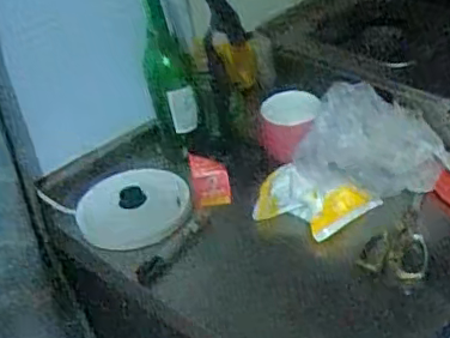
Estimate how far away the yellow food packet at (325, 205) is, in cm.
88.0
